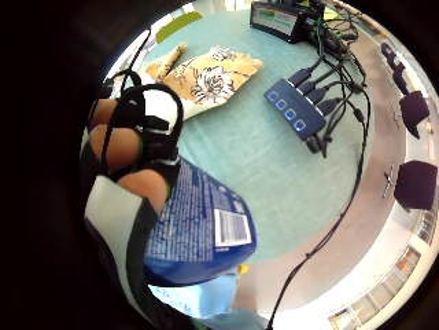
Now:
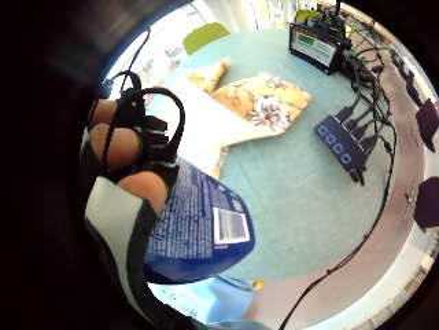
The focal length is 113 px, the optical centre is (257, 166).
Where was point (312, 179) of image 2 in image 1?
[263, 152]
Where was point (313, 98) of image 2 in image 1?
[266, 65]
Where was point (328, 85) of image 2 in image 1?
[289, 54]
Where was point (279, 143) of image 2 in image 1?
[224, 116]
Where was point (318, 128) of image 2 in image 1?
[268, 94]
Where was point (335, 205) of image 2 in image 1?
[296, 181]
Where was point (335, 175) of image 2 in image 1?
[293, 147]
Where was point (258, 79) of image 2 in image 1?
[207, 54]
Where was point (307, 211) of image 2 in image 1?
[263, 188]
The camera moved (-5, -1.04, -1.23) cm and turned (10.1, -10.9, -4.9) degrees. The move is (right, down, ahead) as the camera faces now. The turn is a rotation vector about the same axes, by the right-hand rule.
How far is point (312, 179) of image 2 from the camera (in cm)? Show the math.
Same point in image 1: (263, 152)
Lens distortion: too large to triangulate
Depth by eye: about 17.3 cm
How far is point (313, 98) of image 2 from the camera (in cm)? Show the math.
Same point in image 1: (266, 65)
Lens distortion: too large to triangulate
Depth by eye: about 17.8 cm
